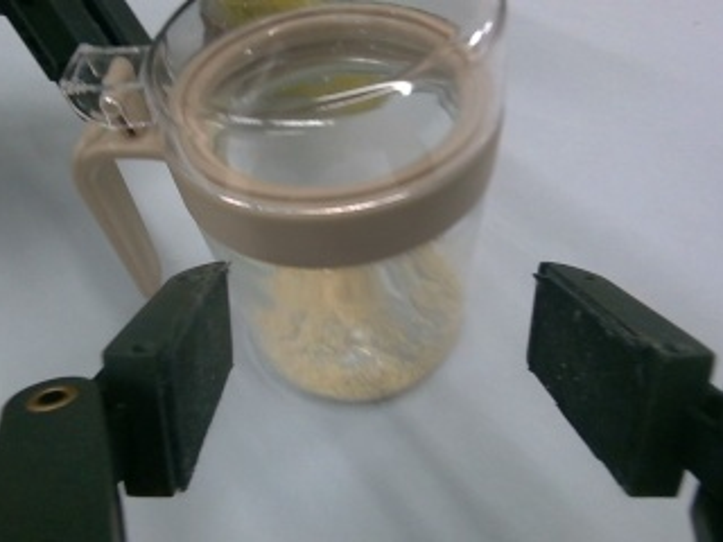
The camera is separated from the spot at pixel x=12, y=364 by 186 mm.
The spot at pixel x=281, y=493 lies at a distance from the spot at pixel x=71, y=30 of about 149 mm.
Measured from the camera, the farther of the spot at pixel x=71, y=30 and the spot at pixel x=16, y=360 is the spot at pixel x=16, y=360.
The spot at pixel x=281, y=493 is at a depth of 151 mm.
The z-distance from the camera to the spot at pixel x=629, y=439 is 75 mm.
